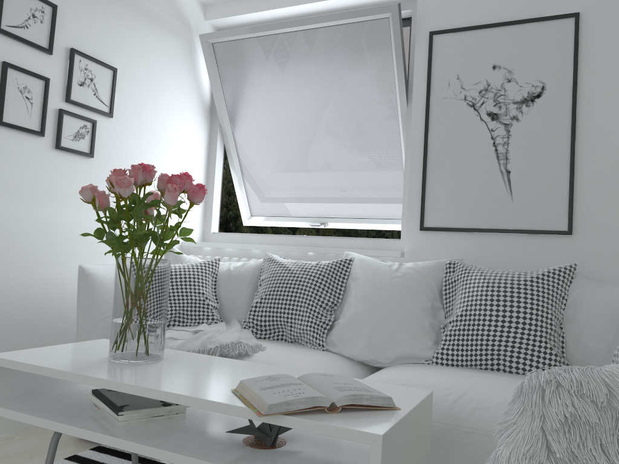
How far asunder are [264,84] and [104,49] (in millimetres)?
983

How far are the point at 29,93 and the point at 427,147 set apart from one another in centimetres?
194

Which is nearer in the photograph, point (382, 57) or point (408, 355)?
point (408, 355)

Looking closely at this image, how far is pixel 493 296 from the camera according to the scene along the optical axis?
2.14 meters

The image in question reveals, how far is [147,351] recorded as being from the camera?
1.57 m

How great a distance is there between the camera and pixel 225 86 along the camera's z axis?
3.51 meters

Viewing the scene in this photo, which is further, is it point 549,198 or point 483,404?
point 549,198

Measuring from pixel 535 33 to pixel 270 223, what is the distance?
6.68ft

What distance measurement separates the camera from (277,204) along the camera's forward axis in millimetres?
3759

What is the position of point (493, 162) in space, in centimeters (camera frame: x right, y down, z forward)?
(92, -35, 269)

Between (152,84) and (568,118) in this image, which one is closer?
(568,118)

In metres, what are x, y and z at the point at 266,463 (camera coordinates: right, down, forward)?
(-0.10, 0.53, 1.23)

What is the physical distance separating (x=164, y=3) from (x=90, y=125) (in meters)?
0.98

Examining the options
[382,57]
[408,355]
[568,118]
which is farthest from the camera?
[382,57]

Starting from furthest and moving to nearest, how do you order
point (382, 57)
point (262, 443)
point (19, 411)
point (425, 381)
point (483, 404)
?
point (382, 57) → point (425, 381) → point (483, 404) → point (19, 411) → point (262, 443)

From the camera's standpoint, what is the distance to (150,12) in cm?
309

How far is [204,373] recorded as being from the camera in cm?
149

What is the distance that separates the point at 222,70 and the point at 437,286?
6.69 feet

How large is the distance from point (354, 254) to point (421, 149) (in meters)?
0.70

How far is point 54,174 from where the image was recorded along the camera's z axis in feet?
8.33

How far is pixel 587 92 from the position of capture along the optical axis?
2538mm

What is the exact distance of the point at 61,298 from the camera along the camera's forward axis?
2601 millimetres

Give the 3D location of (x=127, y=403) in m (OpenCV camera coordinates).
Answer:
(-0.51, 0.48, 1.50)
